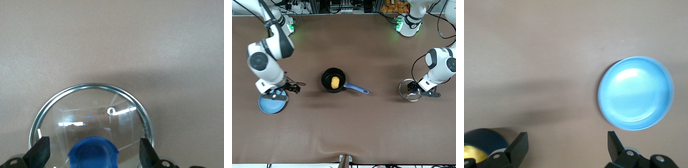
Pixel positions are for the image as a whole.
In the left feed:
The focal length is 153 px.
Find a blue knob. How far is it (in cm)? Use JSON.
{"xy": [93, 160], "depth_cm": 17.0}
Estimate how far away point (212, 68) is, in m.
0.227
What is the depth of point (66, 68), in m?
0.207
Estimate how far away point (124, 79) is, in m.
0.215
